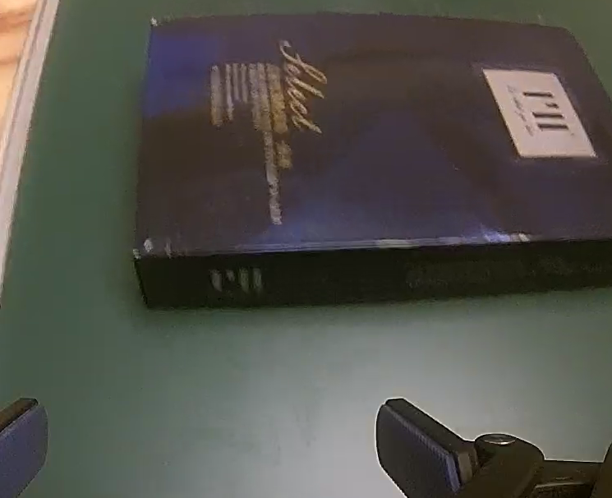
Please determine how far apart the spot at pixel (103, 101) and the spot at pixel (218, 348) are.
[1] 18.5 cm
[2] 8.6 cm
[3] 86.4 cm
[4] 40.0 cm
1
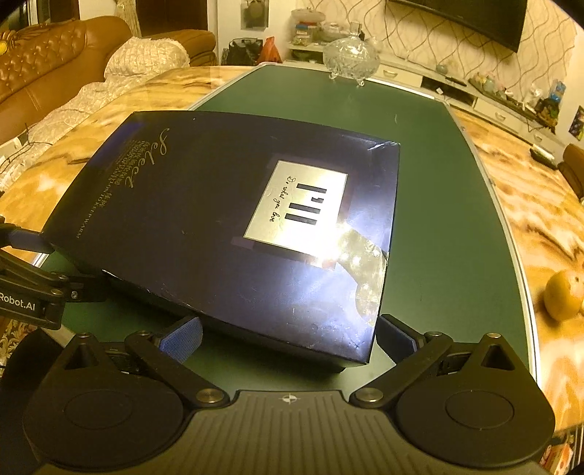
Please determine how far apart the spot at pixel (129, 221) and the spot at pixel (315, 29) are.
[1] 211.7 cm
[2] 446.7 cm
1
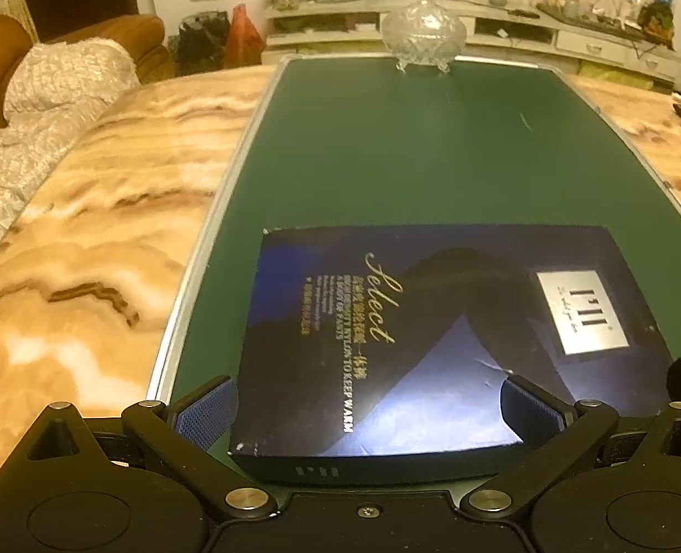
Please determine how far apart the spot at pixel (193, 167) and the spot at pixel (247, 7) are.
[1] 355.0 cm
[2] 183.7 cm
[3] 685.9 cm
2
